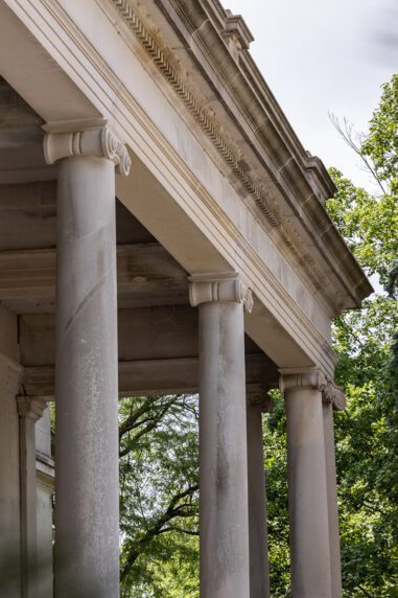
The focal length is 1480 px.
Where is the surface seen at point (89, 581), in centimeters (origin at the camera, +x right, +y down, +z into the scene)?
(-18, 46, 236)

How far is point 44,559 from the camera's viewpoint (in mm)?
2518

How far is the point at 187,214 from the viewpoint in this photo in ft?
93.7

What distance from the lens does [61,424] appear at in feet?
74.2

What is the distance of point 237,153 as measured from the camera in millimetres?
31800

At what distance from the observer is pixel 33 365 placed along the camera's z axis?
4266cm

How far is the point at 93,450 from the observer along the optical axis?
22.2 metres

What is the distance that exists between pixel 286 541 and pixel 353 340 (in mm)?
9380

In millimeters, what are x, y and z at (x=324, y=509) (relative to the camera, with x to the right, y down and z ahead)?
(3346, 5618, 39296)

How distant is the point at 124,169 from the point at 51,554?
870 inches

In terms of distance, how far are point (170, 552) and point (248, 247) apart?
91.4ft

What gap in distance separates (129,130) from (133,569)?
19841mm

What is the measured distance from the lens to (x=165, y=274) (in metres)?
33.2

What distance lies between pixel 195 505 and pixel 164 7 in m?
38.5

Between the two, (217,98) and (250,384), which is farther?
(250,384)

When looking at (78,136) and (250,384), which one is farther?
(250,384)

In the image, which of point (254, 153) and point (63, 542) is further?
point (254, 153)

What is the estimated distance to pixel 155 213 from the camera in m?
28.5

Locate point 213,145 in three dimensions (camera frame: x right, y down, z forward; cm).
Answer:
(30, -317, 3064)

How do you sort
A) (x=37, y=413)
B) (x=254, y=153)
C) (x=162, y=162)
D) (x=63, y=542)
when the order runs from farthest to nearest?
1. (x=37, y=413)
2. (x=254, y=153)
3. (x=162, y=162)
4. (x=63, y=542)

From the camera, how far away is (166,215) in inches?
1125

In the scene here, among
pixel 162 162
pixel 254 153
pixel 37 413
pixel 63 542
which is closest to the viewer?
pixel 63 542

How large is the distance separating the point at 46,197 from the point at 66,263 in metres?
8.39
